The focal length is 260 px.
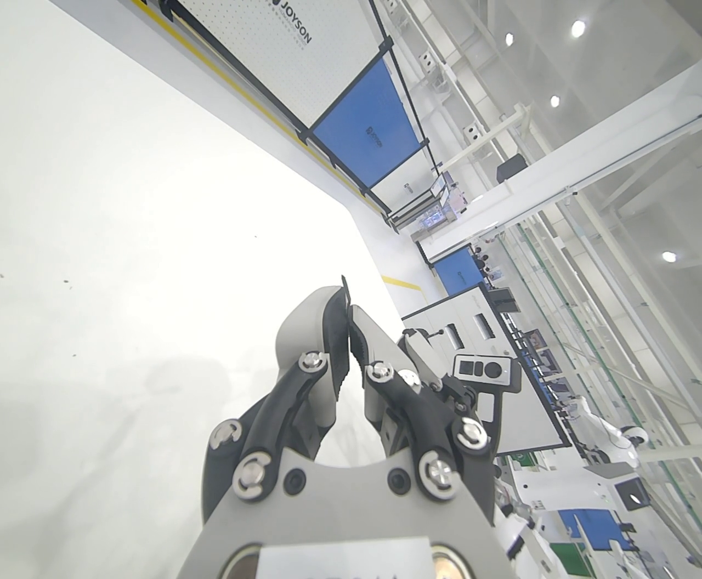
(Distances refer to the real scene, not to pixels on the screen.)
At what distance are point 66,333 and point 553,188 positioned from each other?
455.1 centimetres

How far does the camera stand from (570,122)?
3709 millimetres

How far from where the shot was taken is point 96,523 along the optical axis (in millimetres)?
124

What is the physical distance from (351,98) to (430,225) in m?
2.629

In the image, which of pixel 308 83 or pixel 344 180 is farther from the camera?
pixel 344 180

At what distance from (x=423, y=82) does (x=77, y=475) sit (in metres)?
6.561

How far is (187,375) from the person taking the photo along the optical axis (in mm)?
193

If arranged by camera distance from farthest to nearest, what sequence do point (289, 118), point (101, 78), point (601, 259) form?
point (601, 259) → point (289, 118) → point (101, 78)

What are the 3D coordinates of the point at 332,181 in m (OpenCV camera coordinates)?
(-0.165, -1.286, 2.531)

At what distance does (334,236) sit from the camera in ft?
1.800

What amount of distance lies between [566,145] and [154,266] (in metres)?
4.560

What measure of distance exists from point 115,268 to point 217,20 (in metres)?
2.249

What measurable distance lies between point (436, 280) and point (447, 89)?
143.95 inches

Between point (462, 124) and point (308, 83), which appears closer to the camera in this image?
point (308, 83)

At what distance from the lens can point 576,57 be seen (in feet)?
10.301

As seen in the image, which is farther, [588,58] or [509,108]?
[509,108]

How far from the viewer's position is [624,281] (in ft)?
12.530

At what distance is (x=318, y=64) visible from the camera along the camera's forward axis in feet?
6.005

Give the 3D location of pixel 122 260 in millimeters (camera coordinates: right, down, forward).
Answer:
(-176, -36, 191)

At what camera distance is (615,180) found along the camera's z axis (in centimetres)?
368.5

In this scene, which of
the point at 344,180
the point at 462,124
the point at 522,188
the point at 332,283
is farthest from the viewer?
the point at 462,124

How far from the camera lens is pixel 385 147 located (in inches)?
105.64

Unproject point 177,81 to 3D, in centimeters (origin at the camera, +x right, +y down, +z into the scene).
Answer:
(-88.9, -116.4, 126.0)
